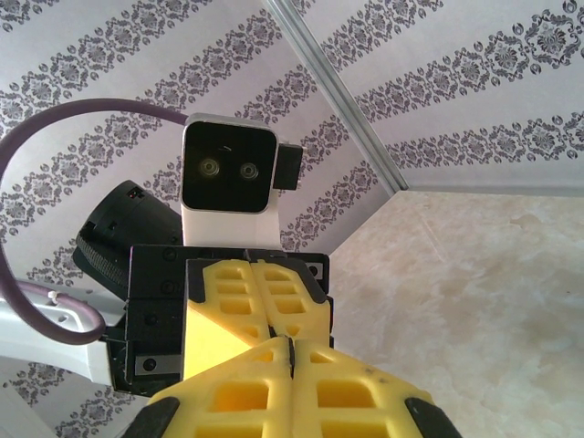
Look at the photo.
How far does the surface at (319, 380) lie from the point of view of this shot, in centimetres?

7 cm.

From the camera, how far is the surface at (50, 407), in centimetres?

70 cm.

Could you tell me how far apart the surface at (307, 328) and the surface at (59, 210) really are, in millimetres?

724 mm.

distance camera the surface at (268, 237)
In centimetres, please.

19 cm.

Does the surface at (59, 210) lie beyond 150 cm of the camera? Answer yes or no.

No.

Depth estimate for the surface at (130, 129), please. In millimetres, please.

705 mm.

